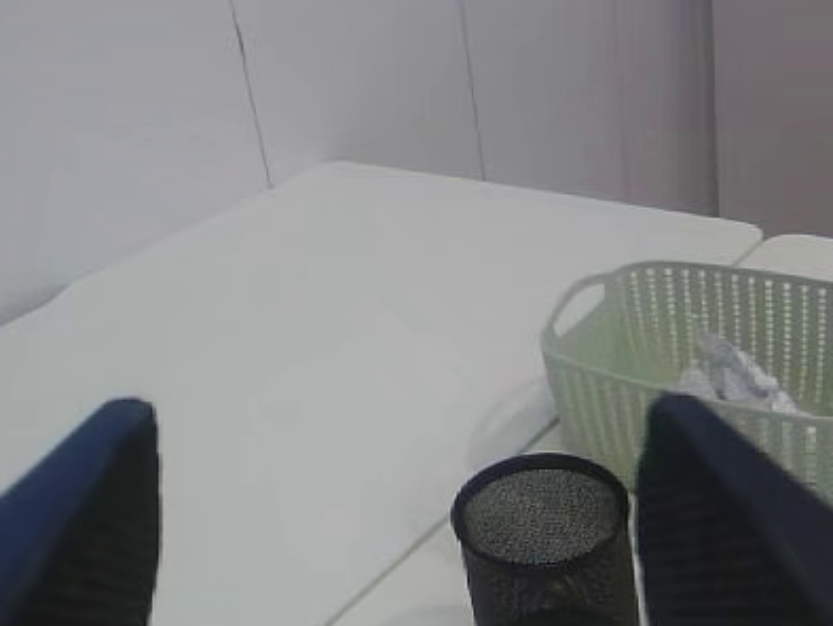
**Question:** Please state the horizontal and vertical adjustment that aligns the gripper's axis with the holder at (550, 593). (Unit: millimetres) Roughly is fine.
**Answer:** 73 to the right, 260 down

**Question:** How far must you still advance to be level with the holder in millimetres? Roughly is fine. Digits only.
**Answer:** 278

